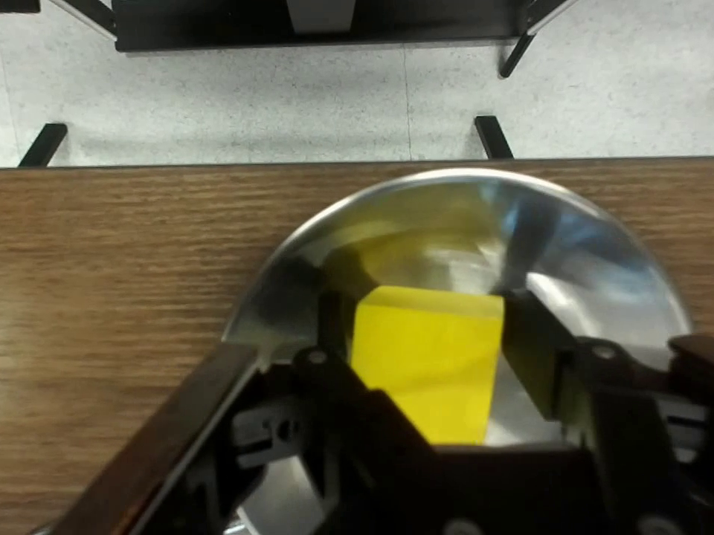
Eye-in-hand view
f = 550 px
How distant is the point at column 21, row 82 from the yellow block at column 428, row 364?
Around 0.894 meters.
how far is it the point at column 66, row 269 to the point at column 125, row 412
Around 0.050 meters.
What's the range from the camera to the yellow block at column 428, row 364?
Around 0.146 meters.
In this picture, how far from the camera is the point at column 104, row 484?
Around 0.085 meters.
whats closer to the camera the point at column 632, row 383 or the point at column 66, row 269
The point at column 632, row 383.
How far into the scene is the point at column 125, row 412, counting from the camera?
Around 0.175 meters.
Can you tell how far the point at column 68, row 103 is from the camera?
Around 0.813 meters.
